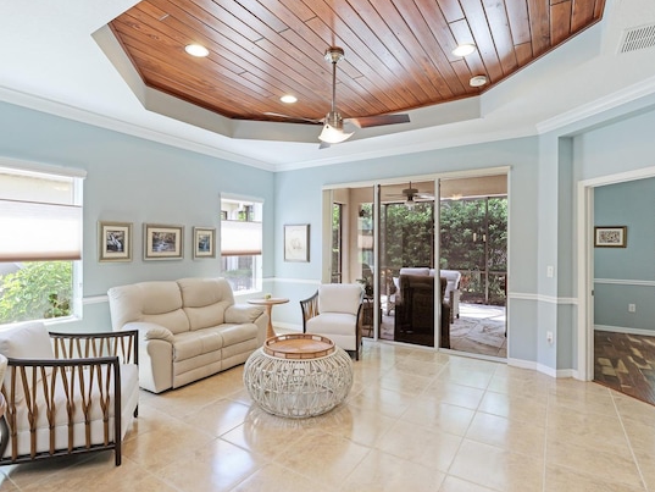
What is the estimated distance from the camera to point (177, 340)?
3.73 meters

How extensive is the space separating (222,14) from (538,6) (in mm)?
2081

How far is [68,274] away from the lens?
3829 mm

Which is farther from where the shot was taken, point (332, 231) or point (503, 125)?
point (332, 231)

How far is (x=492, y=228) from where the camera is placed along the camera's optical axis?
15.6 feet

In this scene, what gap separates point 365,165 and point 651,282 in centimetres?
487

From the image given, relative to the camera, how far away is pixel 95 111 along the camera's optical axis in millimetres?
3797

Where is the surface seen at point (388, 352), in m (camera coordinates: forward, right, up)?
(4.98, 0.82, -1.43)

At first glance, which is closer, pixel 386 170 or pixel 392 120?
pixel 392 120

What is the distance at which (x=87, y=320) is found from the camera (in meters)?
3.86

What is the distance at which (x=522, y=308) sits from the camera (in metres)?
4.47

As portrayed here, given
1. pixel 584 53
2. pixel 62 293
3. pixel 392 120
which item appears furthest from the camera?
pixel 392 120

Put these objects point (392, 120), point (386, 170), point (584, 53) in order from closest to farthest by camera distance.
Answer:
point (584, 53)
point (392, 120)
point (386, 170)

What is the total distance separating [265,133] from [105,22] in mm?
2606

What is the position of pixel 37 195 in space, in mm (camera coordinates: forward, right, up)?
(3521, -2809, 484)

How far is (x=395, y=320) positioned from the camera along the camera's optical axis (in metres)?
5.46

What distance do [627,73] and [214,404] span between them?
442 cm

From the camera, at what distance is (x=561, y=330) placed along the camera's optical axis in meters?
4.10

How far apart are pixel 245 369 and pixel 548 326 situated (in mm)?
3353

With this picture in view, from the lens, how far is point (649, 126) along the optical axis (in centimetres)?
336

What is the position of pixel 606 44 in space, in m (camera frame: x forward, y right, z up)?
(2.55, 1.91, 1.38)

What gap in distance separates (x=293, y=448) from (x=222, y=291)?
2657mm

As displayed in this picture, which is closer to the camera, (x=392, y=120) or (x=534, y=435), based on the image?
(x=534, y=435)
